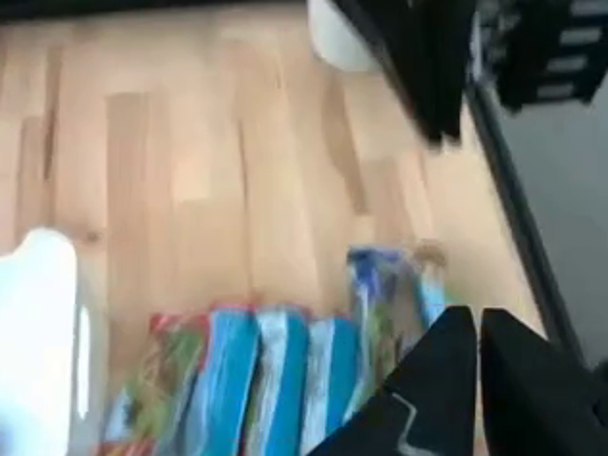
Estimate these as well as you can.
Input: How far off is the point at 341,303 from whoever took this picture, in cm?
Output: 41.2 cm
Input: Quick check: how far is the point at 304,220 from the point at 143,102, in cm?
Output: 15.8 cm
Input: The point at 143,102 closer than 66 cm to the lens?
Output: yes
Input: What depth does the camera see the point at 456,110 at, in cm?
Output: 21.0 cm
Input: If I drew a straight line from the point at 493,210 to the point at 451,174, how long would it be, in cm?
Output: 4.2 cm
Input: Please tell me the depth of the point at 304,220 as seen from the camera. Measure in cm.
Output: 44.3 cm
